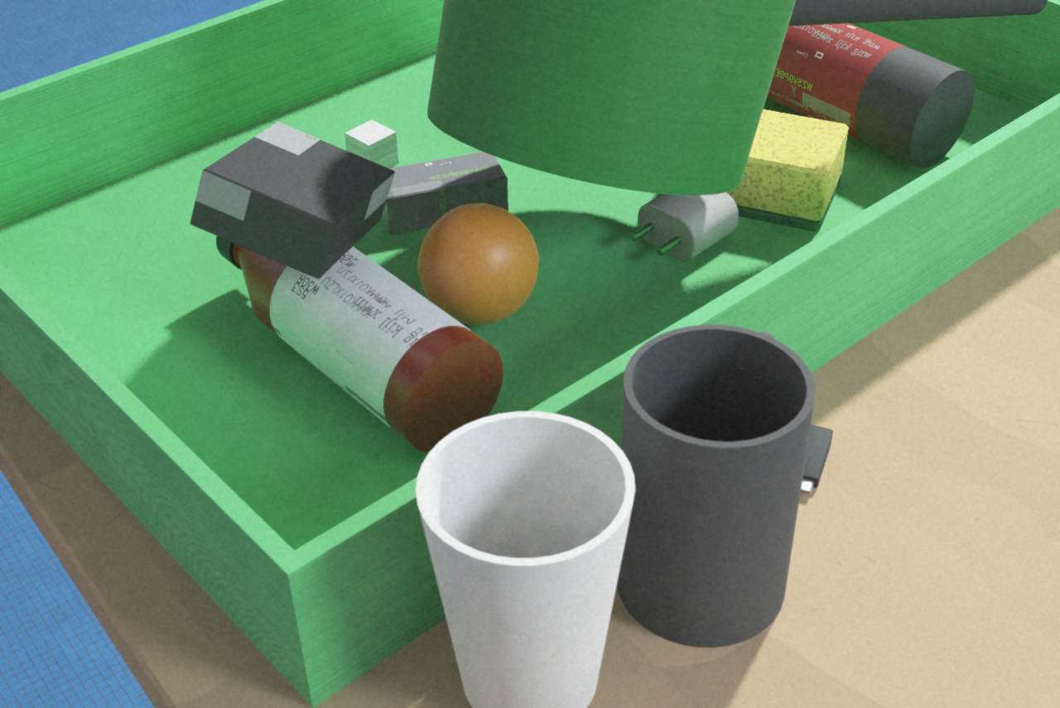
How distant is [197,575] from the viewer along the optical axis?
56.7 centimetres

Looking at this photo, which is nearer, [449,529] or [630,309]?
[449,529]

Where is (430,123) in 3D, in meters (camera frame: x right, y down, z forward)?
(-0.063, -0.145, 0.863)

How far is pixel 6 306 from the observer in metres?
0.62

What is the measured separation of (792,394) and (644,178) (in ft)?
0.52

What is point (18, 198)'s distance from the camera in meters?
0.78

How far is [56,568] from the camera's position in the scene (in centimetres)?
182.4

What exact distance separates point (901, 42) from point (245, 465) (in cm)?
54.2

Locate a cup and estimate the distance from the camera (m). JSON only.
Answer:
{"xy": [527, 512], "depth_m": 0.517}

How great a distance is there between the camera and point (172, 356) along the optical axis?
2.248 ft

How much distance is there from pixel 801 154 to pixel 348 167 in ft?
0.82

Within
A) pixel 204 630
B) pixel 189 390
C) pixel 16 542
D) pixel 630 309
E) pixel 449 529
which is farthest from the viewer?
pixel 16 542

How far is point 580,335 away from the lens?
0.69 metres

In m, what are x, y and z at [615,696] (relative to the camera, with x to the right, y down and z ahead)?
(0.033, 0.131, 0.525)

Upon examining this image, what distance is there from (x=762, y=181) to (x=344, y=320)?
0.26 meters

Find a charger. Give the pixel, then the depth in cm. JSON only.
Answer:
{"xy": [686, 223], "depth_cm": 72.6}

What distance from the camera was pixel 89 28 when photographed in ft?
10.13

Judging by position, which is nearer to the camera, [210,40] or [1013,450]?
[1013,450]

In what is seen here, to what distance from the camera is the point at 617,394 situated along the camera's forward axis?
0.56 m
